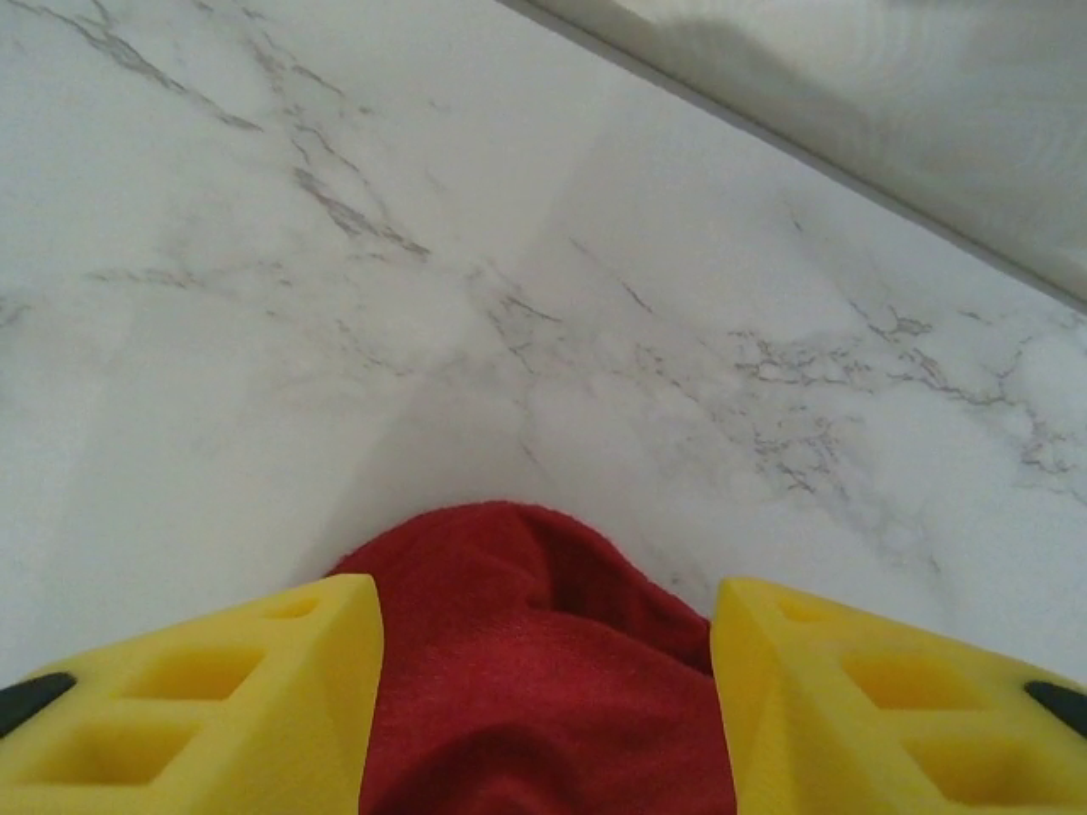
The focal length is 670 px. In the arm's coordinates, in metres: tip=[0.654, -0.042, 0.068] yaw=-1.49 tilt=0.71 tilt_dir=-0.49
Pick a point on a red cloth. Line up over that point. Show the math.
Red cloth: pixel (549, 683)
Where the gripper would land: (467, 566)
Error right in the image ≈ 0.016 m
Error up in the image ≈ -0.023 m
Image right, in the arm's axes = (cos(yaw), sin(yaw)) = (cos(-1.49), sin(-1.49)) = (0.081, -0.997)
Image up, in the arm's axes = (-sin(yaw), cos(yaw)) = (0.997, 0.081)
Move = error right × image right + error up × image up = 0.016 × (0.081, -0.997) + (-0.023) × (0.997, 0.081) = (-0.022, -0.018) m
Target = tip + move = (0.654, -0.042) + (-0.022, -0.018) = (0.632, -0.060) m
Length of the move = √((-0.022)² + (-0.018)²) = 0.028 m
Already lined up (within 0.02 m)? 0.028 ≥ 0.02, so no
